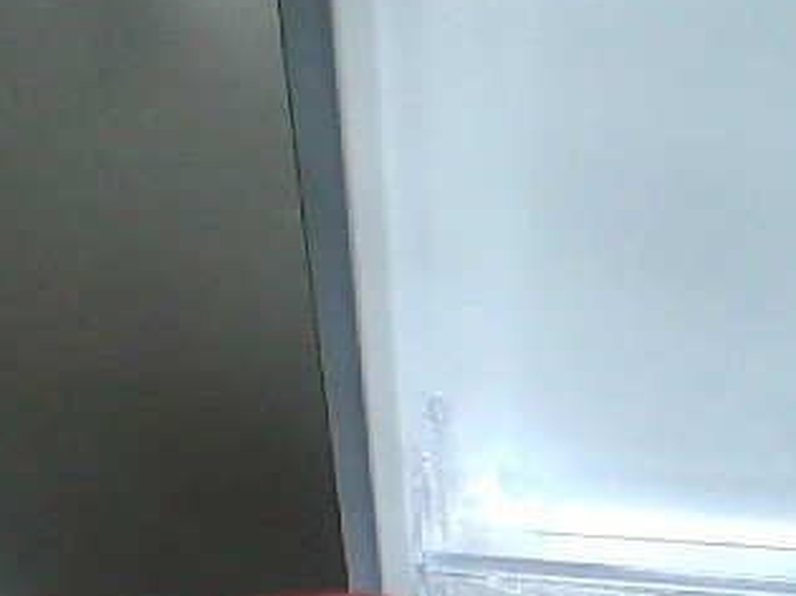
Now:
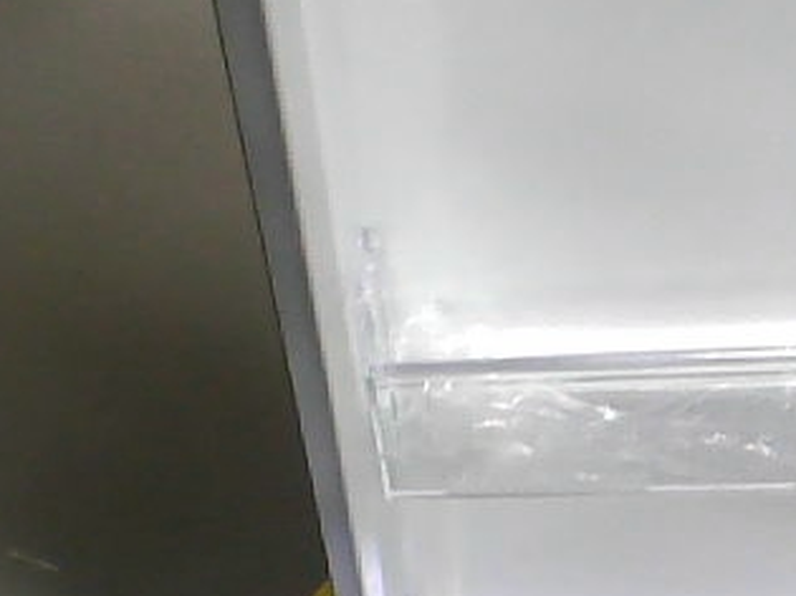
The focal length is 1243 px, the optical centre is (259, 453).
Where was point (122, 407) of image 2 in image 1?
[175, 481]
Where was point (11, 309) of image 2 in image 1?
[76, 370]
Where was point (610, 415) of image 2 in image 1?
out of view
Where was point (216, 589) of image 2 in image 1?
out of view
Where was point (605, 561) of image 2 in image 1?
out of view
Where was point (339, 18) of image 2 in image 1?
[424, 207]
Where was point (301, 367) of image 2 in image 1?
[355, 517]
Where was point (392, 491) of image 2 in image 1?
out of view
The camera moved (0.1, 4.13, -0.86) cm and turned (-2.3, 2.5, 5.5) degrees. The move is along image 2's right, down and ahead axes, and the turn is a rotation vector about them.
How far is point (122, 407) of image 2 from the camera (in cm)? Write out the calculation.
In image 1: (175, 481)
Lens distortion: small
With the camera's turn undone = (175, 481) rotated by (2.3, -2.5, -5.5) degrees = (121, 442)
Parallax in y = 442 - 407 = 35 px
Pixels from centre = 442 - 453 = -11 px
Depth = (focal length * move down - pixels from centre * move ahead) / parallax = (1243 * 4.13 - (-11) * (-0.86)) / 35 = (5133.59 - 9.46) / 35 = 5124.13 / 35 = 146.4 cm
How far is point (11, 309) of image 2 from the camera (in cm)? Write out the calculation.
In image 1: (76, 370)
Lens distortion: small
With the camera's turn undone = (76, 370) rotated by (2.3, -2.5, -5.5) degrees = (10, 340)
Parallax in y = 340 - 309 = 31 px
Pixels from centre = 340 - 453 = -113 px
Depth = (focal length * move down - pixels from centre * move ahead) / parallax = (1243 * 4.13 - (-113) * (-0.86)) / 31 = (5133.59 - 97.18) / 31 = 5036.41 / 31 = 162.5 cm
